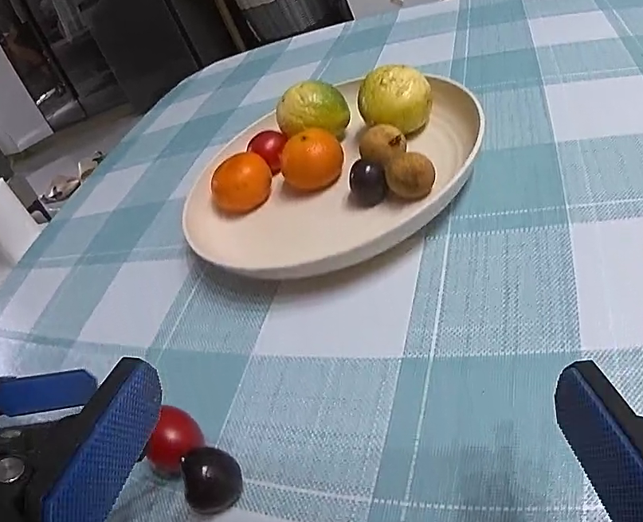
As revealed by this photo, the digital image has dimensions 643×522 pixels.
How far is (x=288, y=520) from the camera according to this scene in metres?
0.182

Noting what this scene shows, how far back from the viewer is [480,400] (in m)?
0.189

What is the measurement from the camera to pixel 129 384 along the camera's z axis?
101 mm

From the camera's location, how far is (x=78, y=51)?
2.532 m

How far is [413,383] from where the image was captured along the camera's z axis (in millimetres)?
208

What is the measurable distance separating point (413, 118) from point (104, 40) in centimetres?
249.2

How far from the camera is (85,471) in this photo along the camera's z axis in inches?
3.04

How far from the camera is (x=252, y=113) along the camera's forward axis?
0.507 metres

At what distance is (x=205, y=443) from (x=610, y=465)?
19.3 cm

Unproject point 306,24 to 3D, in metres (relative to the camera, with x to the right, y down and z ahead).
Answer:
(-0.079, -1.027, 1.956)

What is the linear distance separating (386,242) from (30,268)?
1.317ft

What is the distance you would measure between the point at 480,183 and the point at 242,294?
0.159m

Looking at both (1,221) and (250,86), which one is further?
(1,221)

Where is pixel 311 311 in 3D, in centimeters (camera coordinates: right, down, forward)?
(-0.5, 2.7, 26.3)

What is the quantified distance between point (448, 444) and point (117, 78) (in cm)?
272.0

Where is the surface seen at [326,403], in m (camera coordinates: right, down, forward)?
(0.002, 0.065, 0.218)

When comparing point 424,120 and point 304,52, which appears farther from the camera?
point 304,52

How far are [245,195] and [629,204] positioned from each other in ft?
0.805

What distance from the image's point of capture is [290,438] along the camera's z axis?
0.211 m

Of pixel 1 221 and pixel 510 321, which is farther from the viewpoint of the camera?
pixel 1 221

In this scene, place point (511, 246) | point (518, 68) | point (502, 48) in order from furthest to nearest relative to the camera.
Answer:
point (502, 48), point (518, 68), point (511, 246)

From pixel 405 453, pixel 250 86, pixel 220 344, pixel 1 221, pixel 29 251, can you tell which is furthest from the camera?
pixel 1 221

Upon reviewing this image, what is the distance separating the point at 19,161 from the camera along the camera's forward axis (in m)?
3.114
